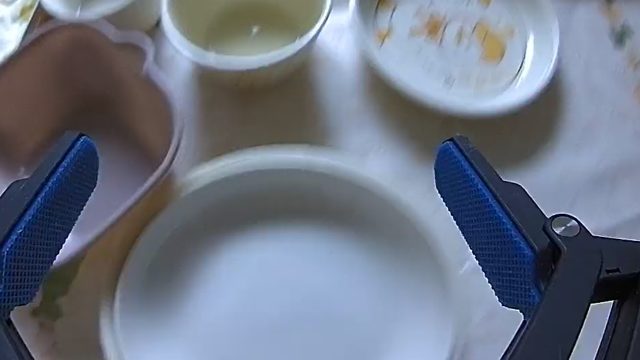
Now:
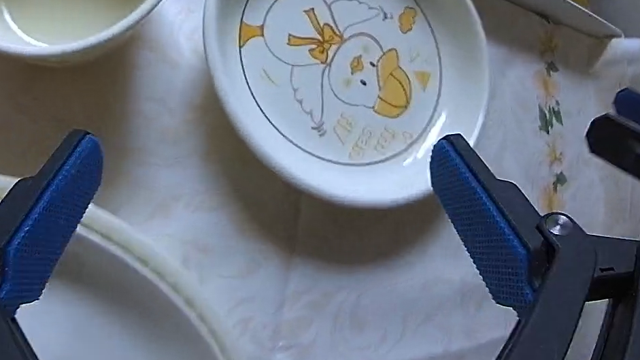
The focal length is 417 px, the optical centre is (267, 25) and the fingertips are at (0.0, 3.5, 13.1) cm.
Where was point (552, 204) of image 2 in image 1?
out of view
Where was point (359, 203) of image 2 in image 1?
[492, 114]
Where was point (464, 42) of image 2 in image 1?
[532, 3]
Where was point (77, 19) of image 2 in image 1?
[267, 56]
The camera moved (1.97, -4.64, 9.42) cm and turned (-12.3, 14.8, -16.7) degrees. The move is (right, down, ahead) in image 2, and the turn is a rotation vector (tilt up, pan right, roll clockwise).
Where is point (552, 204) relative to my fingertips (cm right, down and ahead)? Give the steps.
Match in image 1: out of view, so can't triangulate
Estimated depth ≈ 22.4 cm
Right of the camera ≈ 20.2 cm
Down from the camera ≈ 12.7 cm
Offset = (right, down, depth) − fingertips = (20.2, 12.7, 22.4) − (0.0, 3.5, 13.1) = (20.2, 9.2, 9.3) cm
Between the fingers? no
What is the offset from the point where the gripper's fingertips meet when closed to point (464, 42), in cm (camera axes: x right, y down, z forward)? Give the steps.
Match in image 1: (532, 3)
Lens distortion: too large to triangulate
Estimated depth ≈ 24.0 cm
Right of the camera ≈ 12.3 cm
Down from the camera ≈ 1.1 cm
Offset = (right, down, depth) − fingertips = (12.3, 1.1, 24.0) − (0.0, 3.5, 13.1) = (12.3, -2.4, 10.9) cm
Between the fingers? no
